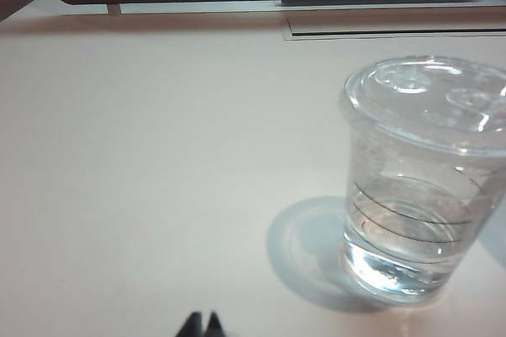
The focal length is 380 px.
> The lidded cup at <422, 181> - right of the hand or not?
yes
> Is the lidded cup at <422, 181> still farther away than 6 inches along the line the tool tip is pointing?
no
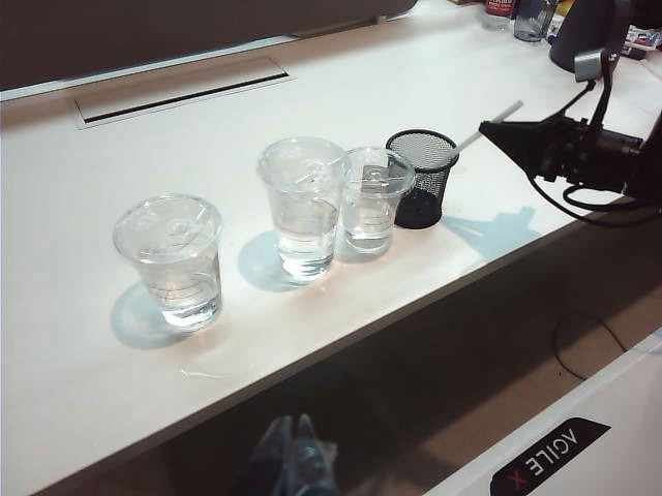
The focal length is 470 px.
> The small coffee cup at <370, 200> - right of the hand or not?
yes
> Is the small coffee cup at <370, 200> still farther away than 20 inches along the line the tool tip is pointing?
no
